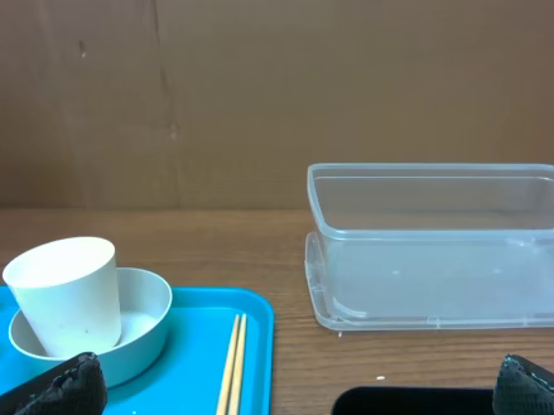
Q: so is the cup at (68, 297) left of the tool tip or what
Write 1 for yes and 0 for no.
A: 1
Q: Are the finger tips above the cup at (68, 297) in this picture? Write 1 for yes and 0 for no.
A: 0
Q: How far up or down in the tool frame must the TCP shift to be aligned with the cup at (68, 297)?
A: down: 9.6 centimetres
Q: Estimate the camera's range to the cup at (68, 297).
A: 29.1 centimetres
